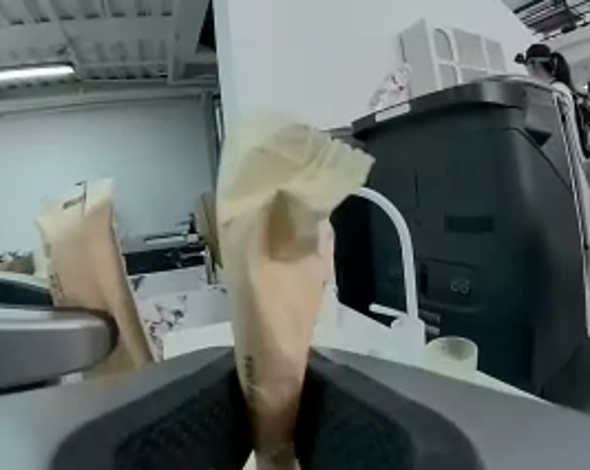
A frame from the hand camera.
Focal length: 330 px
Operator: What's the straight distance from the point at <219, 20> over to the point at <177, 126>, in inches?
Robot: 128.5 inches
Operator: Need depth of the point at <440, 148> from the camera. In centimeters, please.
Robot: 78.4 centimeters
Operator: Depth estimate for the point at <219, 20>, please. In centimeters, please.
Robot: 91.1 centimeters
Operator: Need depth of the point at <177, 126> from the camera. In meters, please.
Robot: 3.864 meters
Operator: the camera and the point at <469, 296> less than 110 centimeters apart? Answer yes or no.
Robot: yes
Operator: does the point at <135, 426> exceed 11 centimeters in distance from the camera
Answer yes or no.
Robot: no
